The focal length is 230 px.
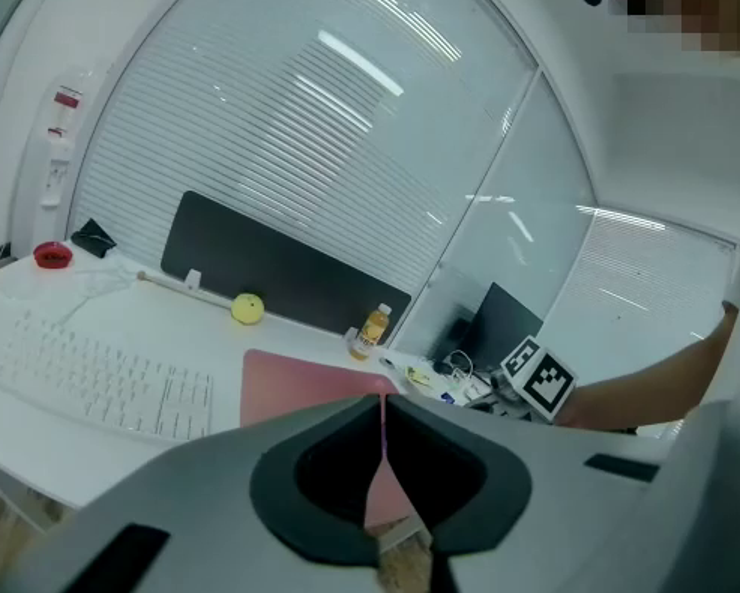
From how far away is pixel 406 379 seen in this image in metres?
0.77

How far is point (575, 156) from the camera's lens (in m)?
0.98

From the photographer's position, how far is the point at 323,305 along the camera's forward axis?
0.73 metres

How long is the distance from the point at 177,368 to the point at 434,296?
87.5cm

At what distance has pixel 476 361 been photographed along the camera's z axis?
3.214ft

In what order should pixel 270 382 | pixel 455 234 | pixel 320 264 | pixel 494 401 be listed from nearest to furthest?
pixel 494 401 < pixel 270 382 < pixel 320 264 < pixel 455 234

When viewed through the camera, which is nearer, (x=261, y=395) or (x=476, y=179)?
(x=261, y=395)

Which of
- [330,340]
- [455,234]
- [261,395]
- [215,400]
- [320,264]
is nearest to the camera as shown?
[215,400]

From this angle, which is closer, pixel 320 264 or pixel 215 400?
pixel 215 400

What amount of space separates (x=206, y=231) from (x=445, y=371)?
3.157ft

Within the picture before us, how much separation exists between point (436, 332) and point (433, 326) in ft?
0.15

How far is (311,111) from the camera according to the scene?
518 mm

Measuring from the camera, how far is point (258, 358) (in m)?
0.49

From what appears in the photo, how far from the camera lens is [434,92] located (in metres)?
0.60

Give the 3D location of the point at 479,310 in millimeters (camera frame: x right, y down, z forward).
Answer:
(447, 59, 869)

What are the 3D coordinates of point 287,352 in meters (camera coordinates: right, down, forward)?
(-0.216, 0.146, 0.574)

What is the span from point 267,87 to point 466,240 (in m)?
0.88

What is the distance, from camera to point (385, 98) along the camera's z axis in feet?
1.85

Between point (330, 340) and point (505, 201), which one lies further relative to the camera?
point (505, 201)

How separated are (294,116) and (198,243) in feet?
1.43

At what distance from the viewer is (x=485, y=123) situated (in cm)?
71.2

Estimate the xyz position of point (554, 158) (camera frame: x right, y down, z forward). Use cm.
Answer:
(103.3, -77.2, 91.7)

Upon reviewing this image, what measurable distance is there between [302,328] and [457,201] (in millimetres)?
737
